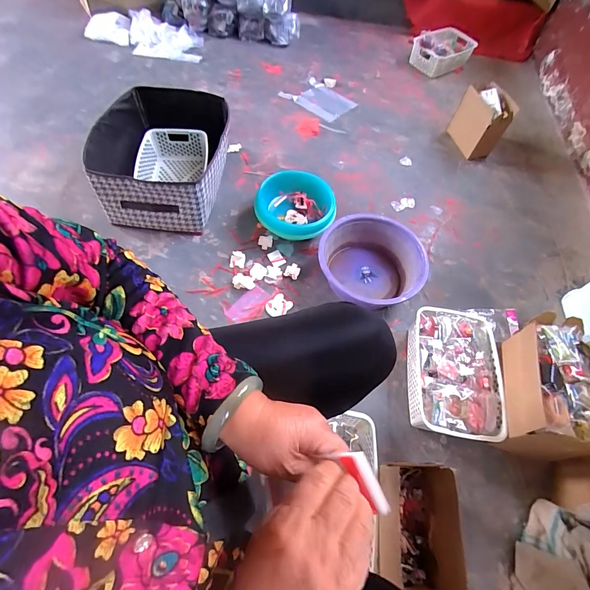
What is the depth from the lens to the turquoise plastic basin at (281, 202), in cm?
100.6
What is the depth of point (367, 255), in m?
0.879
